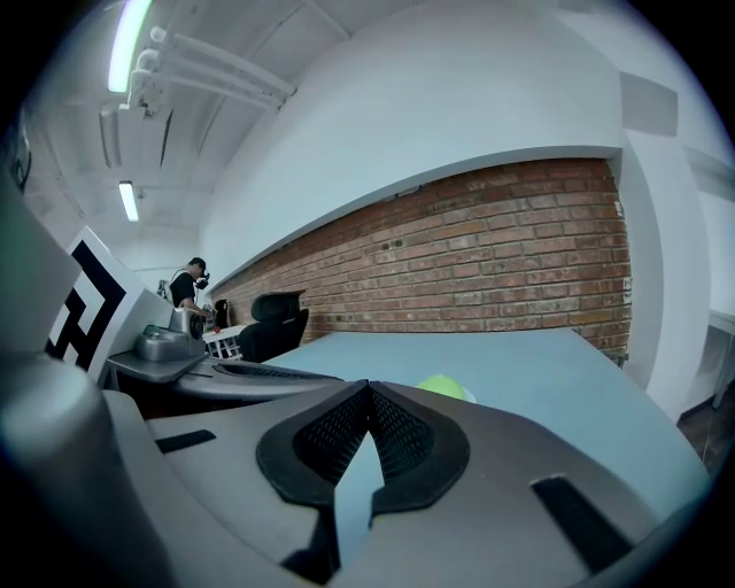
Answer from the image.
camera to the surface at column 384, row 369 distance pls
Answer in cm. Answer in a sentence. The z-distance from the camera to the surface at column 384, row 369 is 51.9 centimeters.
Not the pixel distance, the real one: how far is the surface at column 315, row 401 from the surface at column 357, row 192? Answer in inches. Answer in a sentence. The straight-line distance between the surface at column 315, row 401 and the surface at column 357, row 192 is 32.2 inches.
